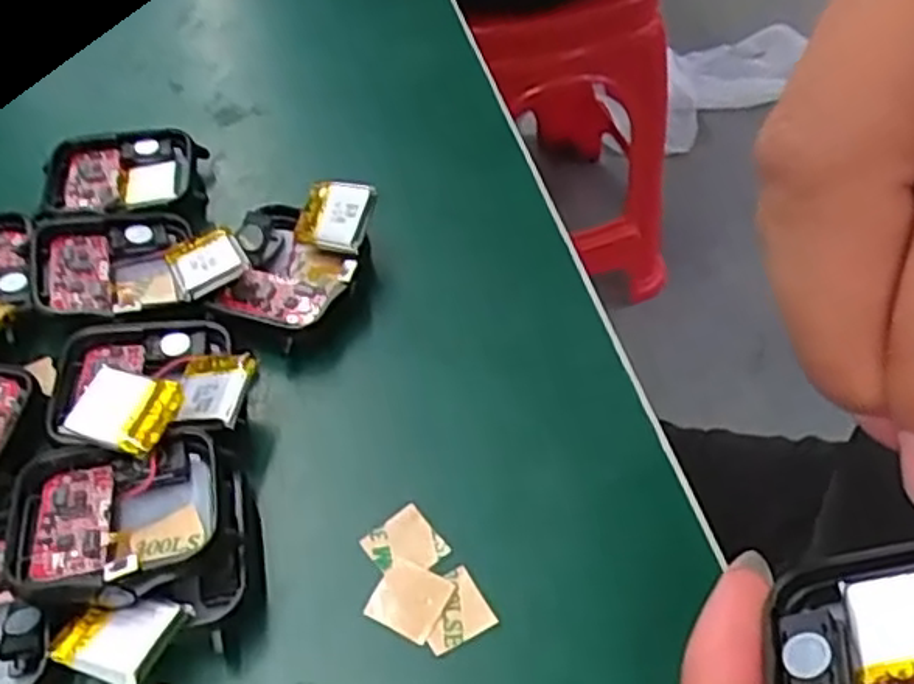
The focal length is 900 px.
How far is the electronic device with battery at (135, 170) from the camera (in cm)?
27.5
